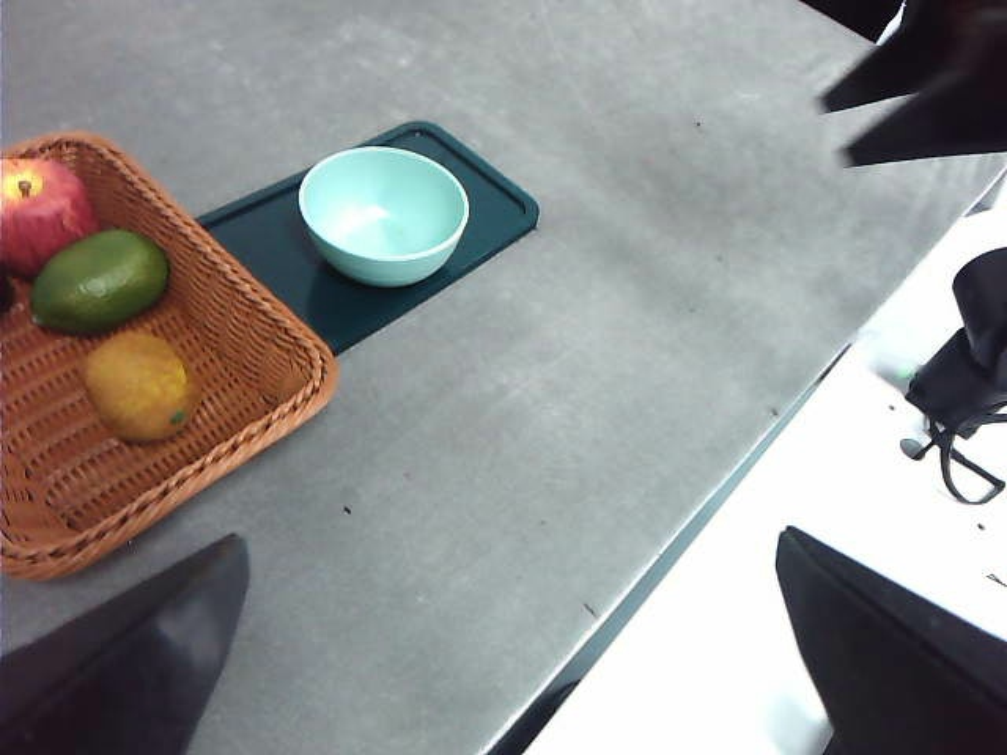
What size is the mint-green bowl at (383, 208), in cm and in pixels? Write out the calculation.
True size ≈ 12.1 cm
Opposite edges: (305, 176), (453, 249)
Size in pixels = √((453 − 305)² + (249 − 176)²) = 165 px
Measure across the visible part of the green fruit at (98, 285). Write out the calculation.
True size ≈ 5.4 cm
Opposite edges: (77, 243), (118, 324)
Size in pixels = √((118 − 77)² + (324 − 243)²) = 91 px
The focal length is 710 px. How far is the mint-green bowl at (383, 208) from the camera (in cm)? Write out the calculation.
Depth = focal length × true size ÷ size in pixels = 710 × 12.1 ÷ 165 = 52.1 cm
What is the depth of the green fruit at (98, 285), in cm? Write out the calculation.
Depth = focal length × true size ÷ size in pixels = 710 × 5.4 ÷ 91 = 42.1 cm
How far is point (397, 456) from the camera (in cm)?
46.4
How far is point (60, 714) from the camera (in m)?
0.079
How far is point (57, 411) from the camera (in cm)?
43.1
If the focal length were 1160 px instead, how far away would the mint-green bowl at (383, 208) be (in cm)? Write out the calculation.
Depth = focal length × true size ÷ size in pixels = 1160 × 12.1 ÷ 165 = 85.1 cm
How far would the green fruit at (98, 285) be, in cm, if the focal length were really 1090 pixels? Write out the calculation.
Depth = focal length × true size ÷ size in pixels = 1090 × 5.4 ÷ 91 = 64.7 cm
